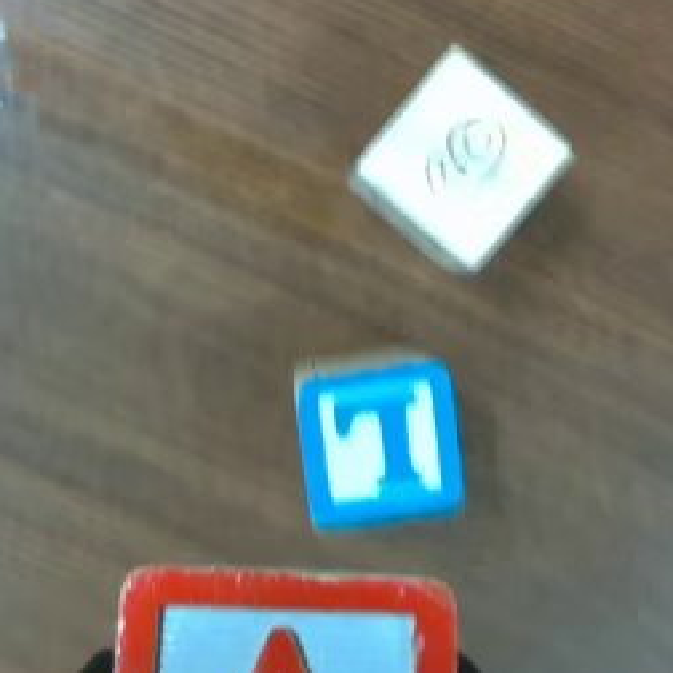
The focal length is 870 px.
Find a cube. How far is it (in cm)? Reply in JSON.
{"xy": [460, 166], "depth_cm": 16.4}
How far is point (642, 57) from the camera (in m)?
0.190
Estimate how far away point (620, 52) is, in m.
0.190
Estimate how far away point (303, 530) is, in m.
0.205
